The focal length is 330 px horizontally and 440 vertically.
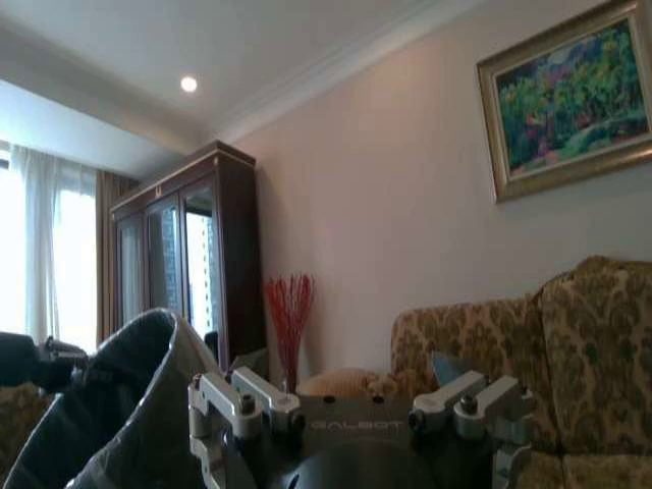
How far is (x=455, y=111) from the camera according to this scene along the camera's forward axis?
2090 mm

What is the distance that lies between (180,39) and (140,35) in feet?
0.848

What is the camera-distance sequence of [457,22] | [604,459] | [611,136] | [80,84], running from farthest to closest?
[80,84]
[457,22]
[611,136]
[604,459]

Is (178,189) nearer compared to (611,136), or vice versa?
(611,136)

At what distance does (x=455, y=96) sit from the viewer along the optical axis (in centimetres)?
209.7

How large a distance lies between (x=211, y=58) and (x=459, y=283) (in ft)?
7.100

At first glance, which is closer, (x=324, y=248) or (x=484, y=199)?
(x=484, y=199)

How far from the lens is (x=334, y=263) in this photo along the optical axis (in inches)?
96.61

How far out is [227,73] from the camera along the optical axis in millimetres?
2684

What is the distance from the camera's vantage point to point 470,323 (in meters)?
1.697

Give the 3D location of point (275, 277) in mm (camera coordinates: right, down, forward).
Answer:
(-440, 170, 2726)

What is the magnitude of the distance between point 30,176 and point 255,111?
202.9cm

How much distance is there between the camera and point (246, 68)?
2663 mm

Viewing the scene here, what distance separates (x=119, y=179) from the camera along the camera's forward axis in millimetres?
3492

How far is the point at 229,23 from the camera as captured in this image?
89.26 inches

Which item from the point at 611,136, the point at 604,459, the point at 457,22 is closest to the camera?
the point at 604,459

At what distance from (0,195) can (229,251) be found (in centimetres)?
204.3

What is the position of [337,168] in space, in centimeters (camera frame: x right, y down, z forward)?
(6.4, -46.0, 249.9)

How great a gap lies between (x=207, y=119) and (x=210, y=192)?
91.4 cm

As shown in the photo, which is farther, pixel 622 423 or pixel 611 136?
pixel 611 136

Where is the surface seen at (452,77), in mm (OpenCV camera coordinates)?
(791, -825, 2112)

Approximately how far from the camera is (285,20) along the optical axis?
2.299 m

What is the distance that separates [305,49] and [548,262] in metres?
1.992
